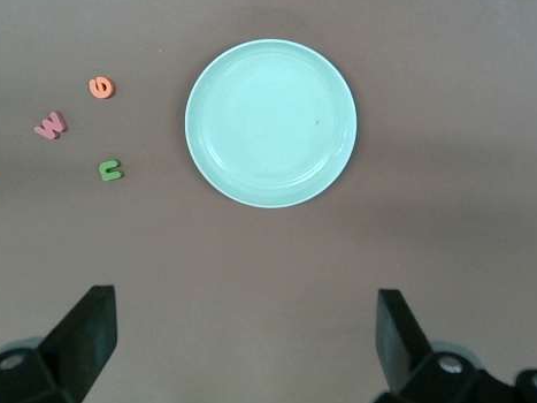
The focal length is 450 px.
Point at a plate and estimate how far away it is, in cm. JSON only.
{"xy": [270, 112], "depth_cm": 53.4}
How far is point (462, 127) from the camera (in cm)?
54.2
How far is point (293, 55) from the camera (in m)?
0.512
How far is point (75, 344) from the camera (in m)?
0.119
